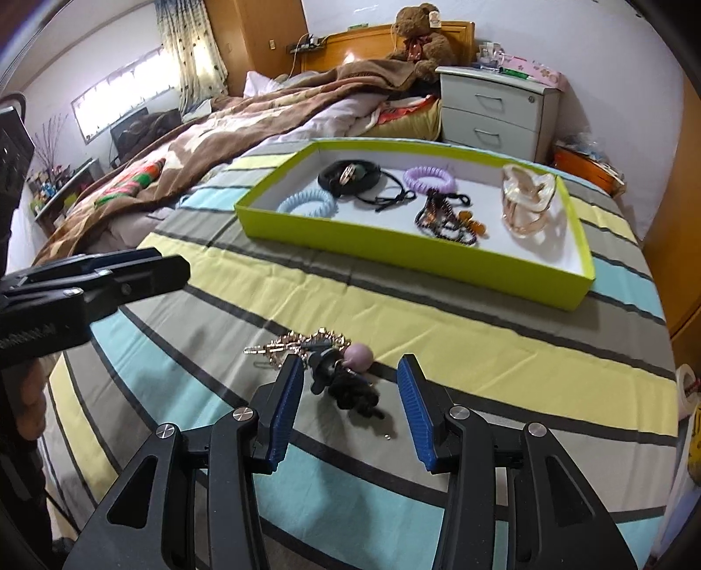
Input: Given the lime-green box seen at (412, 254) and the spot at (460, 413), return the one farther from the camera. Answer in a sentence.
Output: Of the lime-green box seen at (412, 254) and the spot at (460, 413), the more remote from the camera is the lime-green box seen at (412, 254).
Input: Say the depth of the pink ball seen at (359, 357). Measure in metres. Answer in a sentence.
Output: In this image, the depth of the pink ball seen at (359, 357) is roughly 0.131 meters.
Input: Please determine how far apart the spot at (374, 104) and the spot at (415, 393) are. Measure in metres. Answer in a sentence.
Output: The distance separating the spot at (374, 104) and the spot at (415, 393) is roughly 0.973 meters.
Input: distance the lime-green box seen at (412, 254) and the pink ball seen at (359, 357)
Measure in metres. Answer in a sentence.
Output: The 3D distance between the lime-green box seen at (412, 254) and the pink ball seen at (359, 357) comes to 0.074 meters.
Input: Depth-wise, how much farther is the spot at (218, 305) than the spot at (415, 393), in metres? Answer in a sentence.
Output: The depth of the spot at (218, 305) exceeds that of the spot at (415, 393) by 0.095 meters.
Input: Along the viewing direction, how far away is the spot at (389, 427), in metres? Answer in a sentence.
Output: The distance from the camera to the spot at (389, 427) is 0.118 meters.
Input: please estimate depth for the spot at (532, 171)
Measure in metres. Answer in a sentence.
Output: From the viewpoint of this photo, the spot at (532, 171) is 0.191 meters away.
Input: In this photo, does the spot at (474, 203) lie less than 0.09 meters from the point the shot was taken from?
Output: no
